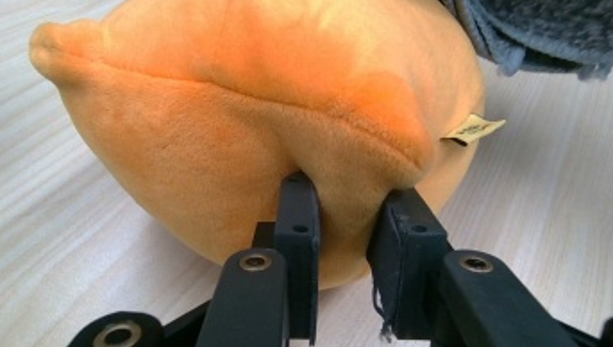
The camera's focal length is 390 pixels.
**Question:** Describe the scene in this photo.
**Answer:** A black two-fingered gripper is pressing into a soft, plush orange object with stitched seams and a small tag. It rests on a pale surface with a wood-grain look. A dark blue-grey piece of fabric is partly visible in the upper right corner.

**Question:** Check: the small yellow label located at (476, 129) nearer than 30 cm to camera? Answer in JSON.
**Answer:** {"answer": true}

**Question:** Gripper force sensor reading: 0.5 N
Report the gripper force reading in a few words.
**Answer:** It reads 0.5 N.

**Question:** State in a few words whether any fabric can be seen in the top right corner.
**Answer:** Yes, dark blue-grey fabric.

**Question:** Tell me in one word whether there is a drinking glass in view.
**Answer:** No

